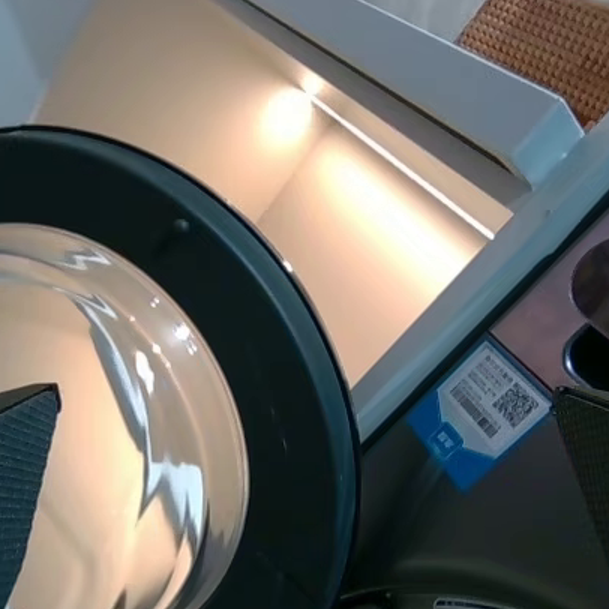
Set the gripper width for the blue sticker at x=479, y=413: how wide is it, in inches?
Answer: 2.8 inches
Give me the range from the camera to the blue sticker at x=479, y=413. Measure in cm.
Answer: 35.0 centimeters
